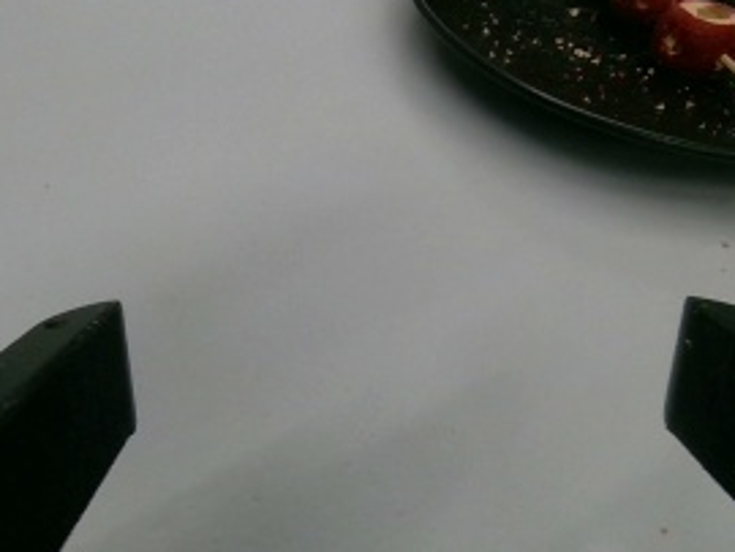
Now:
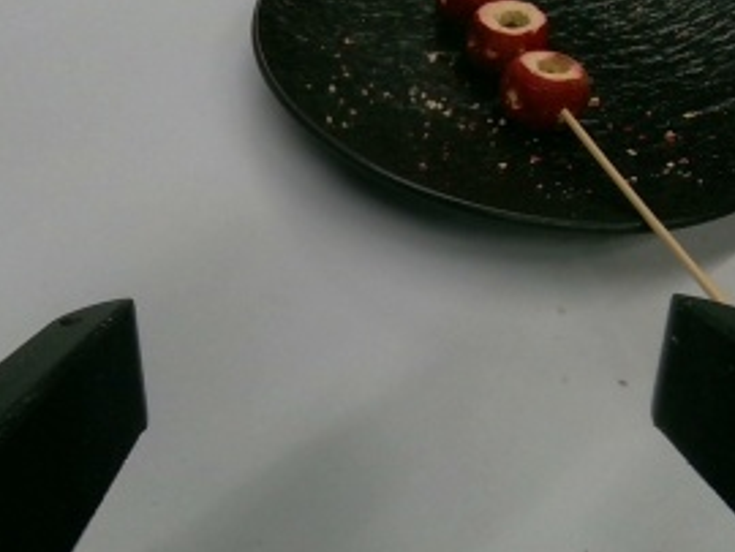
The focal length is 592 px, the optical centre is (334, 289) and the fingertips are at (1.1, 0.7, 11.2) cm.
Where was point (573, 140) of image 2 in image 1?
[730, 87]
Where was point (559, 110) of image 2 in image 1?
[718, 56]
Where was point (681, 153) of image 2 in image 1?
out of view
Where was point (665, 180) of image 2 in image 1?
out of view
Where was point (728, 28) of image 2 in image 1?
out of view
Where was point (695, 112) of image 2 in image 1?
out of view
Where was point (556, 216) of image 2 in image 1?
[728, 147]
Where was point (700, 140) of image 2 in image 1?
out of view
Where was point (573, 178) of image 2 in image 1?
[733, 120]
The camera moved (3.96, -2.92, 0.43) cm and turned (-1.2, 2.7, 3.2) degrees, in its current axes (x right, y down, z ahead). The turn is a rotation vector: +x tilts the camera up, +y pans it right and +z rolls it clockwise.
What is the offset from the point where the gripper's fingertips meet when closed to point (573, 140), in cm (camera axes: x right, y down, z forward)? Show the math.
In image 1: (730, 87)
Lens distortion: small
Without the rotation = (730, 87) rotated by (1.2, -2.7, -3.2) degrees = (682, 59)
Shift in x = 682 − 573 = 109 px
Pixels from centre = 682 − 334 = 348 px
Depth = (focal length × move right − pixels from centre × move ahead) ÷ shift = (592 × 3.96 − 348 × 0.43) ÷ 109 = (2344.32 − 149.64) ÷ 109 = 2194.68 ÷ 109 = 20.1 cm
Right of the camera = (x − centre x) × depth ÷ focal length = (573 − 334) × 20.1 ÷ 592 = 8.1 cm
Down from the camera = (y − centre y) × depth ÷ focal length = (140 − 289) × 20.1 ÷ 592 = -5.1 cm
Offset = (right, down, depth) − fingertips = (8.1, -5.1, 20.1) − (1.1, 0.7, 11.2) = (7.0, -5.8, 8.9) cm
Is that point where the fingertips would close? no
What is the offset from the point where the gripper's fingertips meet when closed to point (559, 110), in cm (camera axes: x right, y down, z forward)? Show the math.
In image 1: (718, 56)
Lens distortion: small
Without the rotation = (718, 56) rotated by (1.2, -2.7, -3.2) degrees = (669, 28)
Shift in x = 669 − 559 = 110 px
Pixels from centre = 669 − 334 = 335 px
Depth = (focal length × move right − pixels from centre × move ahead) ÷ shift = (592 × 3.96 − 335 × 0.43) ÷ 110 = (2344.32 − 144.05) ÷ 110 = 2200.27 ÷ 110 = 20.0 cm
Right of the camera = (x − centre x) × depth ÷ focal length = (559 − 334) × 20.0 ÷ 592 = 7.6 cm
Down from the camera = (y − centre y) × depth ÷ focal length = (110 − 289) × 20.0 ÷ 592 = -6.0 cm
Offset = (right, down, depth) − fingertips = (7.6, -6.0, 20.0) − (1.1, 0.7, 11.2) = (6.5, -6.7, 8.8) cm
Is that point where the fingertips would close? no
